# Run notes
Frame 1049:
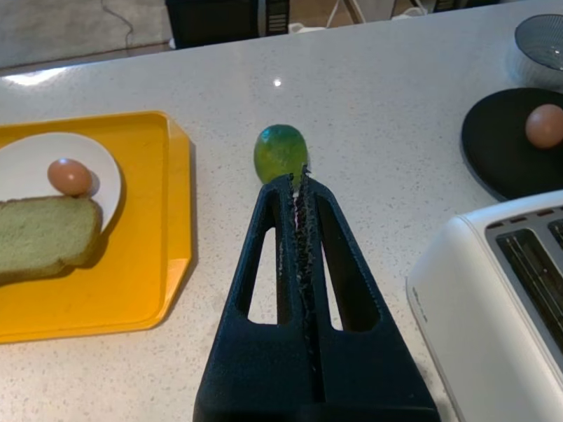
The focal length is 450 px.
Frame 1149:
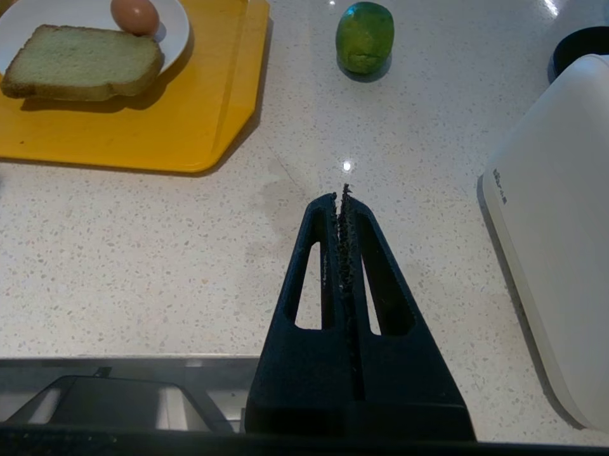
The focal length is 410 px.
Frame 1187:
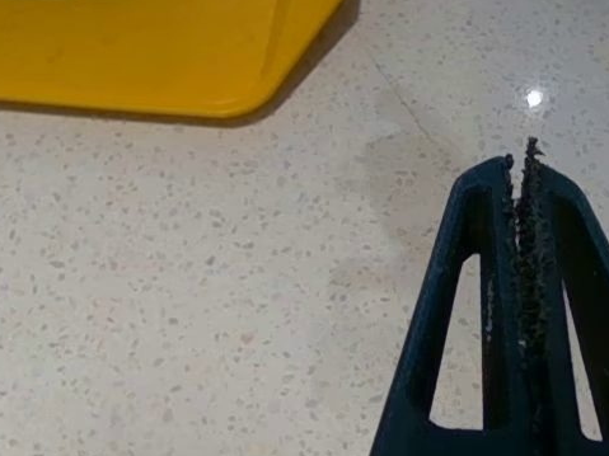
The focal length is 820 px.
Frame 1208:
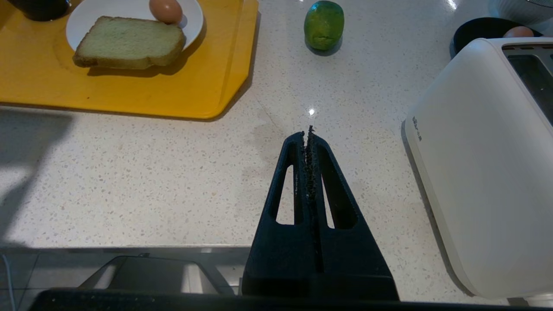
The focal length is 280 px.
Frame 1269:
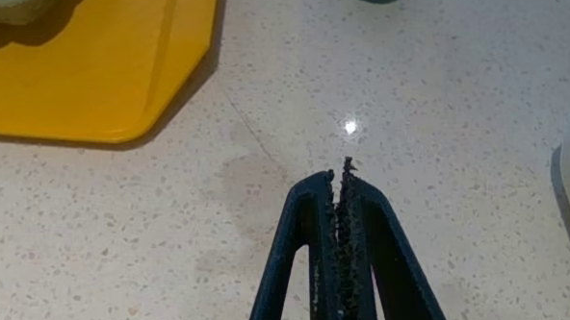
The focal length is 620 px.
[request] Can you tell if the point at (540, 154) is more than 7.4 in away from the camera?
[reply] yes
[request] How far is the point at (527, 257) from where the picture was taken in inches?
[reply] 14.3 in
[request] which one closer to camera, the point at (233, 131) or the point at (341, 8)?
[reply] the point at (233, 131)
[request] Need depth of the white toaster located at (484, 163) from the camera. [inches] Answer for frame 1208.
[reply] 9.7 in
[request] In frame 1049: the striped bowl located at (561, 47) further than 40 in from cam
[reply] no
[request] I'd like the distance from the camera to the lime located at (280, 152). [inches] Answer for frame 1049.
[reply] 20.0 in
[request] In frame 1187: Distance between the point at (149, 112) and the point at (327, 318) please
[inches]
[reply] 5.0 in
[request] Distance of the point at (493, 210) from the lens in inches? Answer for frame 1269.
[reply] 14.9 in
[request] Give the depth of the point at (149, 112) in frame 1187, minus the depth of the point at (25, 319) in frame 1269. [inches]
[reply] 2.8 in
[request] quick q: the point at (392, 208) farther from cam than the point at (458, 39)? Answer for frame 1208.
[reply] no
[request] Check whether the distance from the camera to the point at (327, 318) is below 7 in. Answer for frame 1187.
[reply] no
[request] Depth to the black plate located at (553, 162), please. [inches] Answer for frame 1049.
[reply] 22.1 in
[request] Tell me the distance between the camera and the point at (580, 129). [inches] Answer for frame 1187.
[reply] 14.8 in
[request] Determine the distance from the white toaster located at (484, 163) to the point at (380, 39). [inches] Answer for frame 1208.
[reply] 12.4 in
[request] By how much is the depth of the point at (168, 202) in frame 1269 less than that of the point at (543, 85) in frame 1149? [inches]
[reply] 4.7 in
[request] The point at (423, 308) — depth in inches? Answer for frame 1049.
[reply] 16.8 in
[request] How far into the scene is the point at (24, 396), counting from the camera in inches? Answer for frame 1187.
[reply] 13.3 in
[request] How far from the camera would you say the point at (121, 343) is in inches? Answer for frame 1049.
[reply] 17.7 in
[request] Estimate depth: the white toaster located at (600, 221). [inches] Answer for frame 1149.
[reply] 9.9 in
